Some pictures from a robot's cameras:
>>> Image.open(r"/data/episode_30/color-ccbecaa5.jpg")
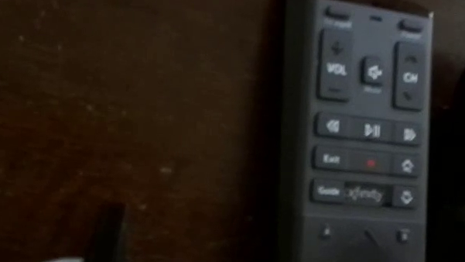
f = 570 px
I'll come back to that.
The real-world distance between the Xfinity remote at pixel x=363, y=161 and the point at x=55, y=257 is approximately 9 centimetres.
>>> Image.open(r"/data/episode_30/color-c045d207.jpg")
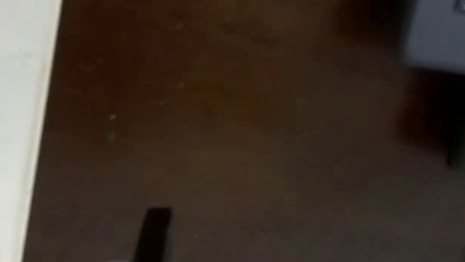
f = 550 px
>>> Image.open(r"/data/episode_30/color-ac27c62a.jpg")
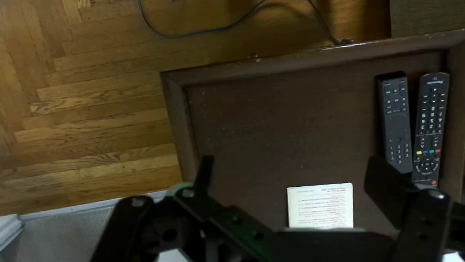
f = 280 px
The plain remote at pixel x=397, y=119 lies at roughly 47 centimetres from the camera.
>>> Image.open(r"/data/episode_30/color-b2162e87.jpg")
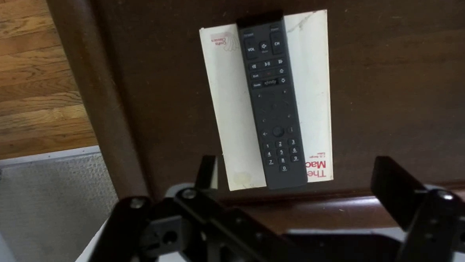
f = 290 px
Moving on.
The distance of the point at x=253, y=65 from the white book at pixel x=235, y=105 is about 5 centimetres.
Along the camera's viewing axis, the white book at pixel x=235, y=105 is 32 centimetres out.
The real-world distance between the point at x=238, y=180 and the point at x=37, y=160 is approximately 115 centimetres.
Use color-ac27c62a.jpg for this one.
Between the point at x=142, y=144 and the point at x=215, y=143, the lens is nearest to the point at x=215, y=143.
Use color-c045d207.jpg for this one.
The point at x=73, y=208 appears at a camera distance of 20 centimetres.
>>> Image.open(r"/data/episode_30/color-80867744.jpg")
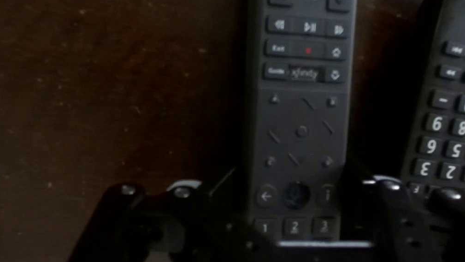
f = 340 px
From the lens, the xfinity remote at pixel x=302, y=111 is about 14 centimetres away.
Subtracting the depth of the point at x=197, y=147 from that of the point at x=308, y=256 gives -6 centimetres.
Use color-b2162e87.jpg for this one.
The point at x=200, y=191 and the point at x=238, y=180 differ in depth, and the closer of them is the point at x=200, y=191.
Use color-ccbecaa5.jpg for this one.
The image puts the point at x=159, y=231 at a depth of 16 centimetres.
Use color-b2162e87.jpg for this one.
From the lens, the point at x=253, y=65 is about 28 centimetres away.
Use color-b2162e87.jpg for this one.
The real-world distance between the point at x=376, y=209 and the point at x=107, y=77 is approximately 34 centimetres.
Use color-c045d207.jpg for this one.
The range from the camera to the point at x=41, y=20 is 18 centimetres.
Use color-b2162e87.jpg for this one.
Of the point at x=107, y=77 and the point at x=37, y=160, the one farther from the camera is the point at x=37, y=160.
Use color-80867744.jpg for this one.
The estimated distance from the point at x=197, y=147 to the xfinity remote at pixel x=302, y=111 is 5 centimetres.
